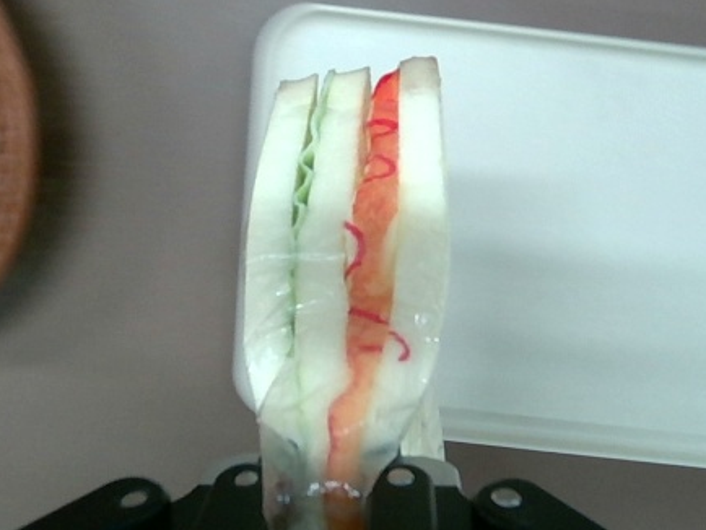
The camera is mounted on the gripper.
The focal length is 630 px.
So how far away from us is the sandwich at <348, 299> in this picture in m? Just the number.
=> 0.137
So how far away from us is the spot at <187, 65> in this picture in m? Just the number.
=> 0.385
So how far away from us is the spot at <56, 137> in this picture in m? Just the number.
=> 0.401
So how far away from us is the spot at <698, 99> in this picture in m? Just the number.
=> 0.362
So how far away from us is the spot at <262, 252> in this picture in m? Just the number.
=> 0.146
